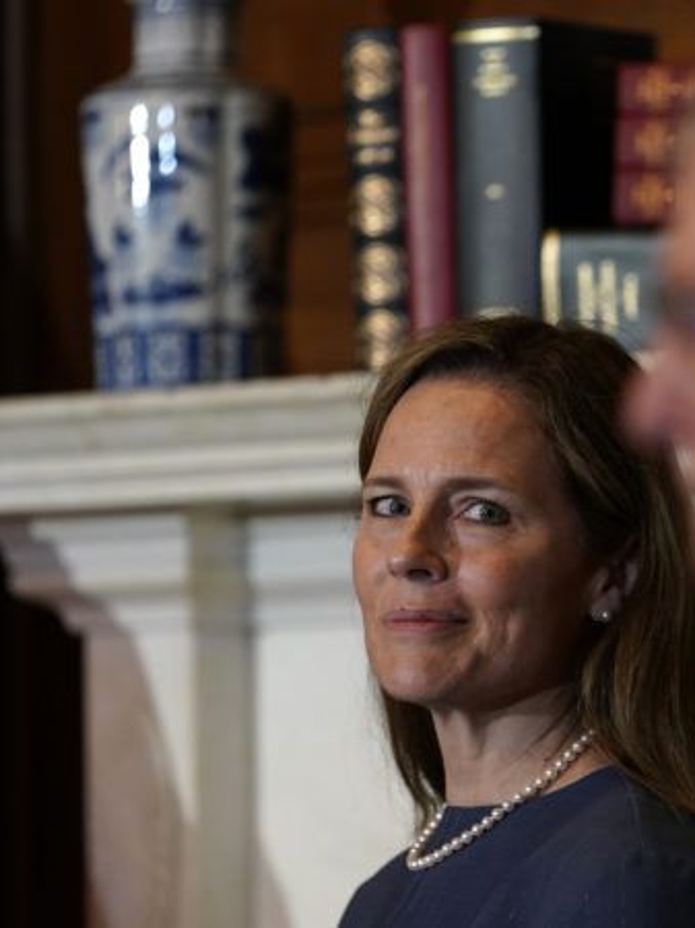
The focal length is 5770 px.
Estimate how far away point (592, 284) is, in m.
5.137
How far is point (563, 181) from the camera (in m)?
5.328
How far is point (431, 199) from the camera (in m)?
5.383
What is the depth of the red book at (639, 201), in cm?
518.7
